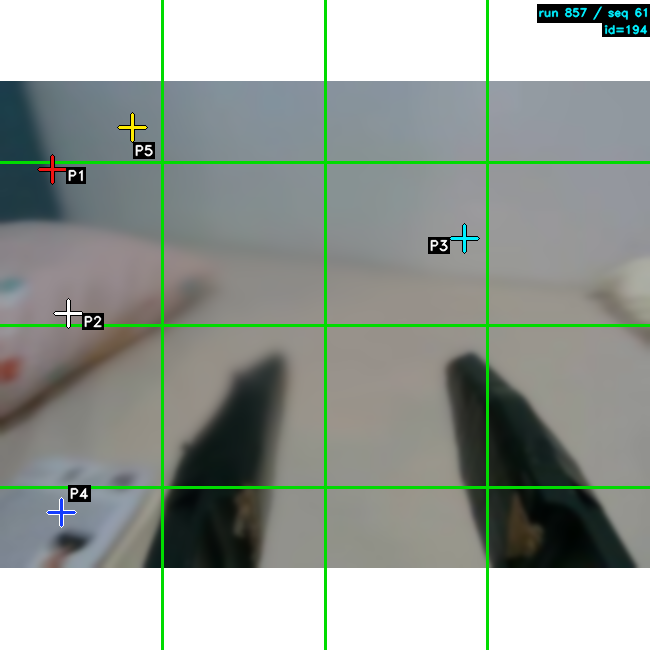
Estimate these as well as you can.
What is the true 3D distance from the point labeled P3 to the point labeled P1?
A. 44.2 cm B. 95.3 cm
B

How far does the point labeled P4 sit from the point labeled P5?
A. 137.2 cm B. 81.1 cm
B

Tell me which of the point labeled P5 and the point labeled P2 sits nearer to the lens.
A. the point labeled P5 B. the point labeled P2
B

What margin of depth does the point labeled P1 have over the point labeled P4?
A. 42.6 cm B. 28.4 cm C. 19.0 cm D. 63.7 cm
D

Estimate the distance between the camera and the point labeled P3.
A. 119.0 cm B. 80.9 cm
B

